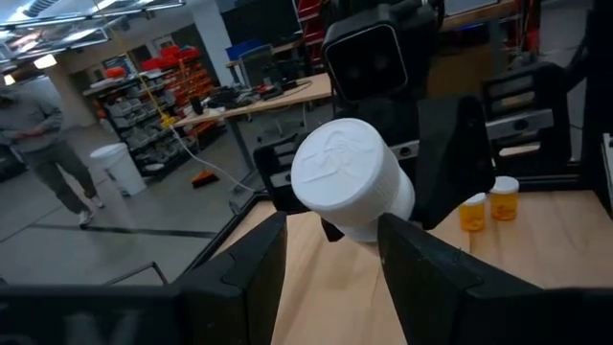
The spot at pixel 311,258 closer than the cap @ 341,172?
No
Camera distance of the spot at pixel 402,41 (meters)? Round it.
Estimated at 0.18 m.
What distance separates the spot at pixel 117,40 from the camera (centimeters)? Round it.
The camera is 495 cm from the spot at pixel 117,40.
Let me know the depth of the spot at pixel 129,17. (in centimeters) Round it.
Around 490 cm.
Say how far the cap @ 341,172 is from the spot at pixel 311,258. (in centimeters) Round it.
53 cm or so.
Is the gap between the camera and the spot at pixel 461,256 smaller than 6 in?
Yes
